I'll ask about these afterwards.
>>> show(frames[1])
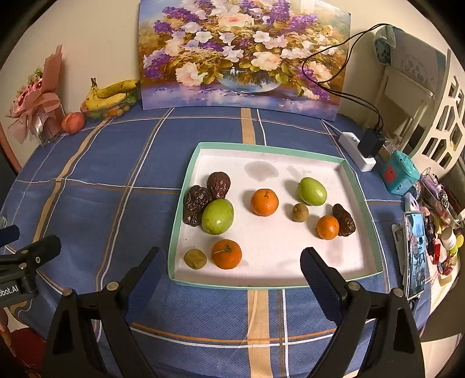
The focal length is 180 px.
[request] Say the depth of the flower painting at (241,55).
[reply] approximately 0.34 m
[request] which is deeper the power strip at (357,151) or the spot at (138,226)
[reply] the power strip at (357,151)
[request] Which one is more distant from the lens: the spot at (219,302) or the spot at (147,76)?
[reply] the spot at (147,76)
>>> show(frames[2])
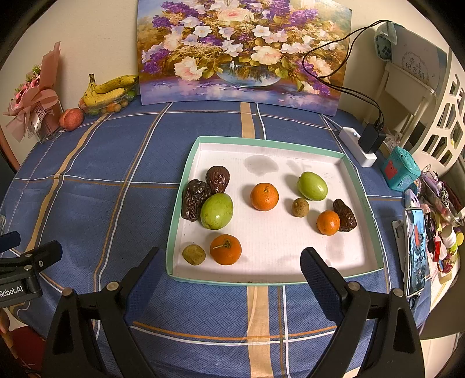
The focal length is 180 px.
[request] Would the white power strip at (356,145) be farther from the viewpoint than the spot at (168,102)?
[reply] no
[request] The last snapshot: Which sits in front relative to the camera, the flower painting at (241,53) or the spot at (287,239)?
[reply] the spot at (287,239)
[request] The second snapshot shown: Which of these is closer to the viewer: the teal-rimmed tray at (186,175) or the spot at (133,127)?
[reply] the teal-rimmed tray at (186,175)
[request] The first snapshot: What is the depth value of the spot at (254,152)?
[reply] approximately 0.31 m
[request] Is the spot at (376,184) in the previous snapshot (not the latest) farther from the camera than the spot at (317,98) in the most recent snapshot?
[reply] no
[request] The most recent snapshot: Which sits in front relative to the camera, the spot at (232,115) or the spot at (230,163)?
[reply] the spot at (230,163)
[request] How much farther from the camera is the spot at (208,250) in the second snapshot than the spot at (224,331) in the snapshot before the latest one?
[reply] 0.05 m
